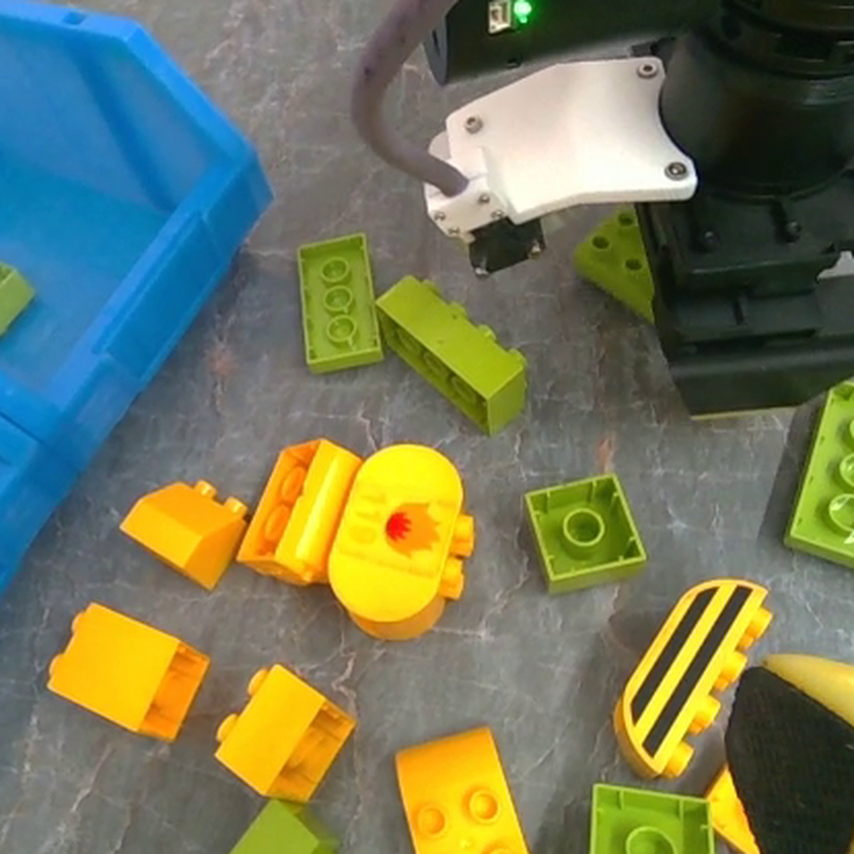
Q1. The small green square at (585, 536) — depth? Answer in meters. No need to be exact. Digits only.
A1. 0.28

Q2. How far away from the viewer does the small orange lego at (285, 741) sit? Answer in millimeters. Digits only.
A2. 235

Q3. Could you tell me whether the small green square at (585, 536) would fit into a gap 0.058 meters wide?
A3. Yes

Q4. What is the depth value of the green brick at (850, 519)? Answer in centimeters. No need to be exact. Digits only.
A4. 27

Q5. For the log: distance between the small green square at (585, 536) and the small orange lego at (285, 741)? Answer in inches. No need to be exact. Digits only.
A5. 5

